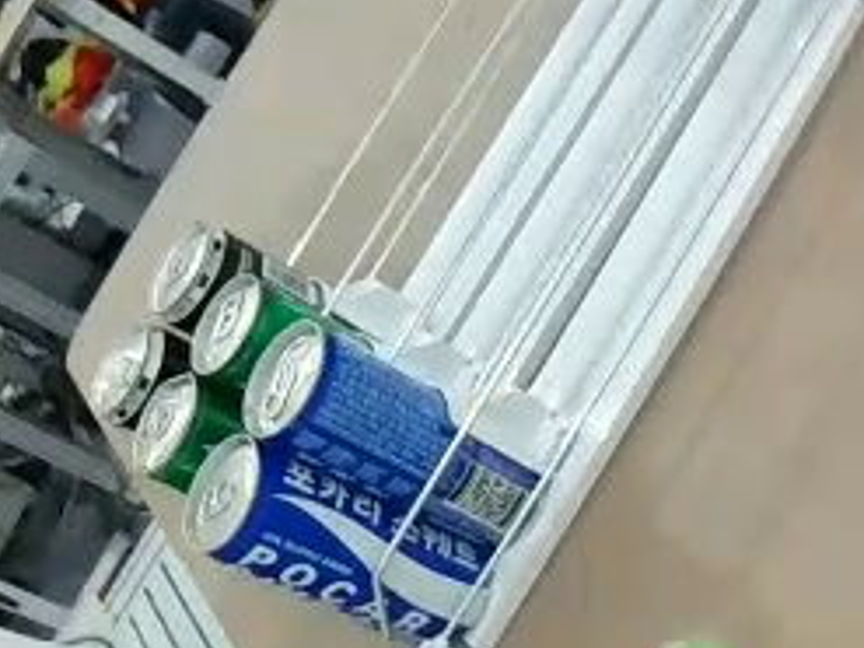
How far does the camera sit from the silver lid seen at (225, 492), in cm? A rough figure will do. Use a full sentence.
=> From where the picture was taken, the silver lid seen at (225, 492) is about 51 centimeters away.
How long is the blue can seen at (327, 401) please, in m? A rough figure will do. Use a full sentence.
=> The span of the blue can seen at (327, 401) along its longest direction is 0.13 meters.
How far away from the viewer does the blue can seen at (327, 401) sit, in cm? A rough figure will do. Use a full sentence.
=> Measured from the camera, the blue can seen at (327, 401) is 50 centimeters away.
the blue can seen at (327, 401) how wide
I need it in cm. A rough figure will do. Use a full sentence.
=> The blue can seen at (327, 401) is roughly 5 centimeters across.
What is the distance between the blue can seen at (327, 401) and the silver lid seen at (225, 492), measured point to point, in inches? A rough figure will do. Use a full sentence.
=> A straight line from the blue can seen at (327, 401) to the silver lid seen at (225, 492) would be 2 inches long.
